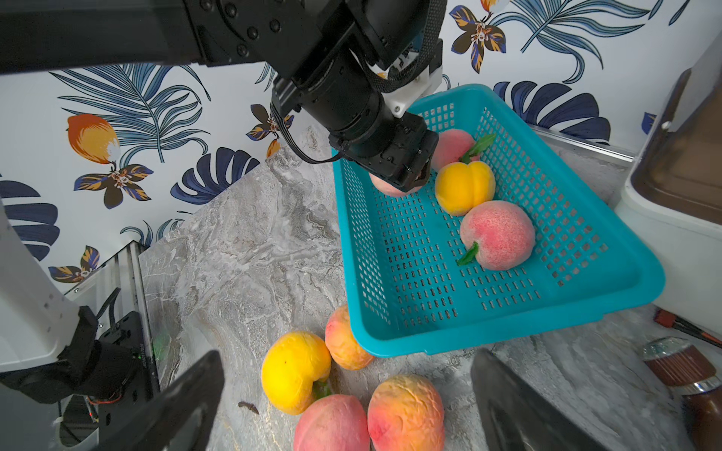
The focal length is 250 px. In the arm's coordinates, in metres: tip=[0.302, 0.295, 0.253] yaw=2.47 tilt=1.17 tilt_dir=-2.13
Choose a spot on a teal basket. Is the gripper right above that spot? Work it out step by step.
Teal basket: at (489, 332)
Where the gripper would land: (397, 412)
Offset right in the picture ≈ 0.084 m
Offset up in the picture ≈ 0.047 m
Picture right, in the arm's axes = (cos(yaw), sin(yaw)) = (cos(2.47), sin(2.47)) = (-0.783, 0.622)
Picture up, in the arm's axes = (-sin(yaw), cos(yaw)) = (-0.622, -0.783)
Move = offset right × picture right + offset up × picture up = 0.084 × (-0.783, 0.622) + 0.047 × (-0.622, -0.783) = (-0.095, 0.015) m
Target = tip + move = (0.302, 0.295) + (-0.095, 0.015) = (0.207, 0.310) m
Length of the move = √((-0.095)² + 0.015²) = 0.096 m
Lined up (within 0.02 m)? 0.096 ≥ 0.02, so no
